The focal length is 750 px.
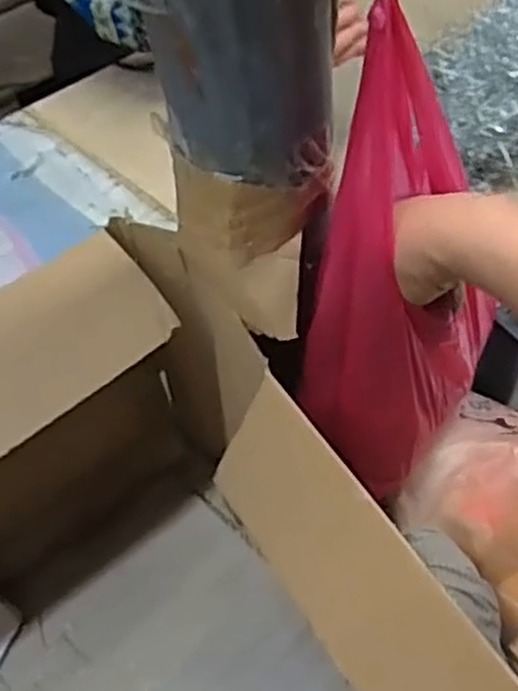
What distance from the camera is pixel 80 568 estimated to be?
65.7 cm

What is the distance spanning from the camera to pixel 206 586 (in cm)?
62.0

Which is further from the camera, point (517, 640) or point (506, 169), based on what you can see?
point (506, 169)

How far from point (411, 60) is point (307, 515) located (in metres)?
0.241

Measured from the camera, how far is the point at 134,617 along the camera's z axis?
615 mm

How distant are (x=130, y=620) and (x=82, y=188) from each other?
21.44 inches

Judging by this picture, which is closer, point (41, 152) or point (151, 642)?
point (151, 642)

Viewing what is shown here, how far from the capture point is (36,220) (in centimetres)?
94.4

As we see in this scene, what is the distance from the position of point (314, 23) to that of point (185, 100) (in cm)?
7.1

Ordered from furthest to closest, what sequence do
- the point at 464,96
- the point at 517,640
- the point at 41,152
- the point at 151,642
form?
the point at 41,152, the point at 464,96, the point at 151,642, the point at 517,640

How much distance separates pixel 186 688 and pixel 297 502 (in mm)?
249

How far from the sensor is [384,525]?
1.205 ft

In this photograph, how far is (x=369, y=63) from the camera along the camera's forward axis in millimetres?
366

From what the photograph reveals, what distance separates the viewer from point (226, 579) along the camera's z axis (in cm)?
62.0

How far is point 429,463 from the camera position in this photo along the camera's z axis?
557mm

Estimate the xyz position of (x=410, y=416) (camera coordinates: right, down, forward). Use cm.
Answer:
(10.0, 4.7, 47.6)

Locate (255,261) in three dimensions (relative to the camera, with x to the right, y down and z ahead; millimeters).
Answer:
(1, -45, 432)

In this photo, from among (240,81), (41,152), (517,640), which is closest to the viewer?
(240,81)

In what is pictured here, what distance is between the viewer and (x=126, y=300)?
489 millimetres

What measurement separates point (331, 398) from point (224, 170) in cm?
15.2

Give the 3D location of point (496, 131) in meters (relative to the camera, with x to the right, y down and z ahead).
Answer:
(0.272, -0.239, 0.844)

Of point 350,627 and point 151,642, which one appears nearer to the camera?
point 350,627

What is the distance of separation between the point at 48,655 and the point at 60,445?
168mm
